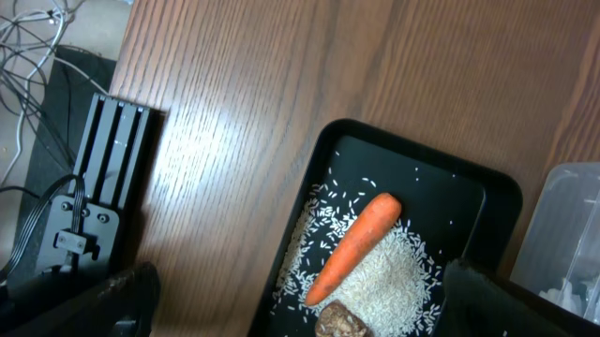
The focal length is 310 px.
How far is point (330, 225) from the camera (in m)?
0.305
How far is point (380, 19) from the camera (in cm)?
29.4
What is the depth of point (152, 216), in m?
0.314
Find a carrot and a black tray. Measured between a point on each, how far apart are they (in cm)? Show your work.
Carrot: pixel (373, 223), depth: about 27.7 cm
Black tray: pixel (461, 200), depth: about 29.8 cm
Gap in the image plane: about 9.4 cm
Depth gap = 29.8 - 27.7 = 2.1 cm
Straight-line distance = sqrt(gap in the image plane^2 + depth gap^2) = sqrt(9.4^2 + 2.1^2) = 9.6 cm
